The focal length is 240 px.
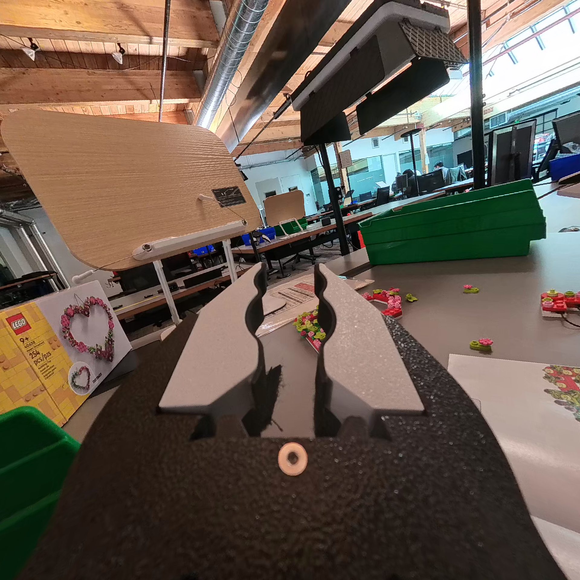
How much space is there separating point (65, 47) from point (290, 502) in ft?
15.874

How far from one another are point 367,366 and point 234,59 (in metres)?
3.642

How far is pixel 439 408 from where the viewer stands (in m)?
0.063

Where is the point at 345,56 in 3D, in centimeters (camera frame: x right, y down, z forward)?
(10.1, -42.5, 44.2)

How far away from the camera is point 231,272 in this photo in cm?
52.8

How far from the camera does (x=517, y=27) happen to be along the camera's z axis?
13.368 feet

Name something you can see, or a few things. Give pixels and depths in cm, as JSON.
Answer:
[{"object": "printed picture sheet", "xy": [517, 408], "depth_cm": 16.1}, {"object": "wooden book stand", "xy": [119, 188], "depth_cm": 36.6}, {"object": "lego box", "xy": [53, 345], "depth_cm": 29.7}]

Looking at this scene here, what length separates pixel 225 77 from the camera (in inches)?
114.74

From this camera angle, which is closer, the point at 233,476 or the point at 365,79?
the point at 233,476

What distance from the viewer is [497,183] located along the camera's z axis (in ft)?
4.742

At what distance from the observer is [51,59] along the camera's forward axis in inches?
117.08

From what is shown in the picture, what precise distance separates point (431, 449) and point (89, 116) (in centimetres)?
54.4

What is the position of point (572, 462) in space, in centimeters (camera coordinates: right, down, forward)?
(14.6, 8.9, 12.6)

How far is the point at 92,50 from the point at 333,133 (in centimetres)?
427.4

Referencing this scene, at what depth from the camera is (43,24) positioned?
7.155 ft

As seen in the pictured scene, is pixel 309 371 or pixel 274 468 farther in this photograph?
pixel 309 371

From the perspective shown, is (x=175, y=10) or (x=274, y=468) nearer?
(x=274, y=468)

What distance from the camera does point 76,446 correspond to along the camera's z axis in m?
0.134
